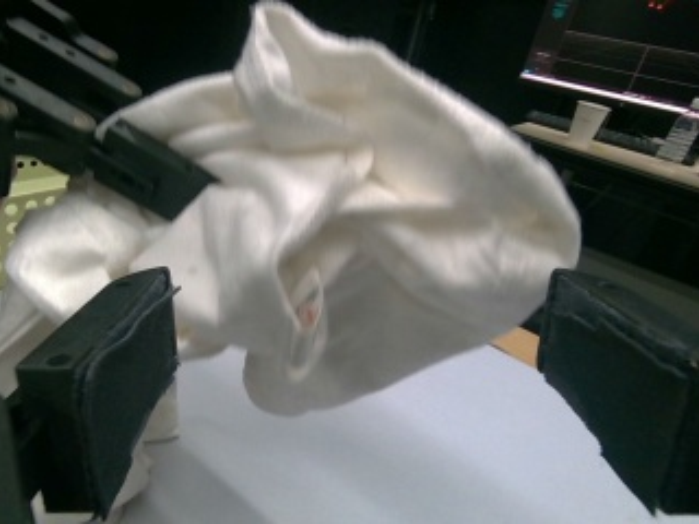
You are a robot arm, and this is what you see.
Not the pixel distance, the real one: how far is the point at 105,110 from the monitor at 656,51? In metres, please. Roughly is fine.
They're about 1.64 metres apart.
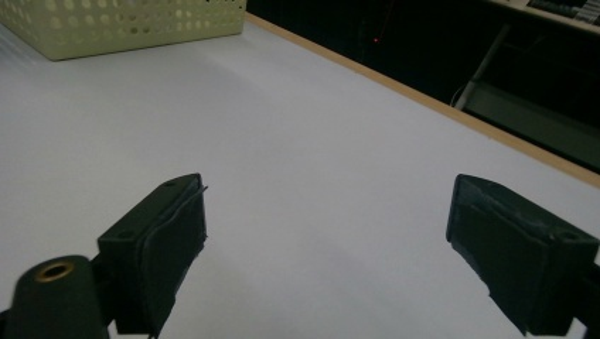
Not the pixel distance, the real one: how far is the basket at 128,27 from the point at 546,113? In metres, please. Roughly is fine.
They're about 1.72 metres apart.
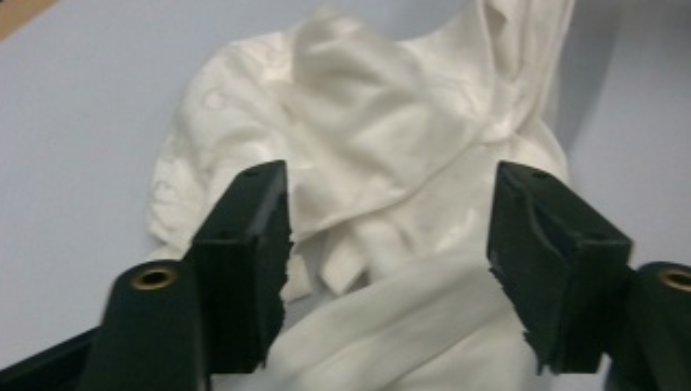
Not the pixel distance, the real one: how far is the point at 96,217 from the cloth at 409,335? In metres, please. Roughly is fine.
They're about 0.19 metres apart.
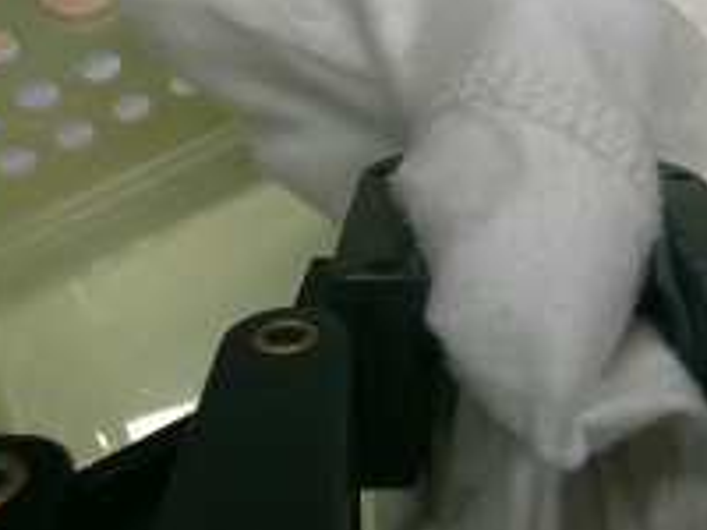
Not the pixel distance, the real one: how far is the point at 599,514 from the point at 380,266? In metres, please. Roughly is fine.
They're about 0.04 metres apart.
